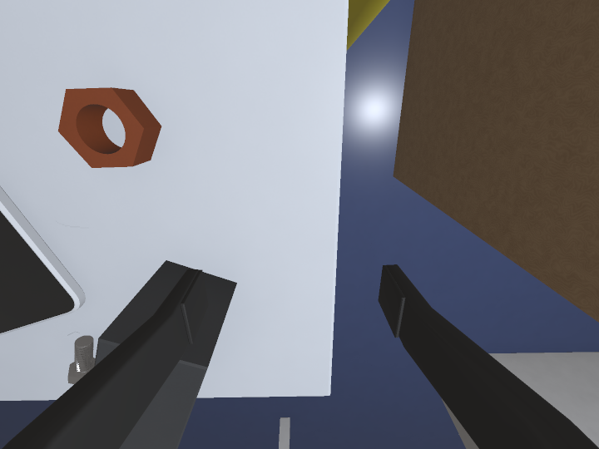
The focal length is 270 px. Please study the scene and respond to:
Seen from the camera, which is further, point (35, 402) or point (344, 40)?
point (35, 402)

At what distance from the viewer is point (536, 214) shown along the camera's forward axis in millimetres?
368

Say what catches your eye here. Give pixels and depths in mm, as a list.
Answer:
- bolt (81, 358): 176 mm
- box (190, 368): 112 mm
- nut (92, 133): 126 mm

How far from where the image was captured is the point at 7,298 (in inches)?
6.36

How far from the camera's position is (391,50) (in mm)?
780

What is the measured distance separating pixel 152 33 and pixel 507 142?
0.48m

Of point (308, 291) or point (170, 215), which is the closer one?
point (170, 215)

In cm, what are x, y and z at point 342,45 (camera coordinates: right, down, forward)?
(1.9, -7.9, 12.0)

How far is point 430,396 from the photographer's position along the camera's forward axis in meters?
1.35

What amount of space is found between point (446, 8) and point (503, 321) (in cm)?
119.4

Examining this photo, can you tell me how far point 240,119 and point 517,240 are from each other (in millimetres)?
444

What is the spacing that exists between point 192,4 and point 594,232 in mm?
418

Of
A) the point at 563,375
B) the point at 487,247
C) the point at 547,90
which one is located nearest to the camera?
the point at 547,90

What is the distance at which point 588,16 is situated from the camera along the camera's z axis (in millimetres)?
298

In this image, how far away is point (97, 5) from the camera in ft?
0.37

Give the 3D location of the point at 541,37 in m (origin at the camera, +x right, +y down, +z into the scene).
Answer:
(0.315, -0.243, 0.356)

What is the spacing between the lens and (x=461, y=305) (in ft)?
3.73

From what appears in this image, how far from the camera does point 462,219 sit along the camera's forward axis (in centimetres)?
53.2
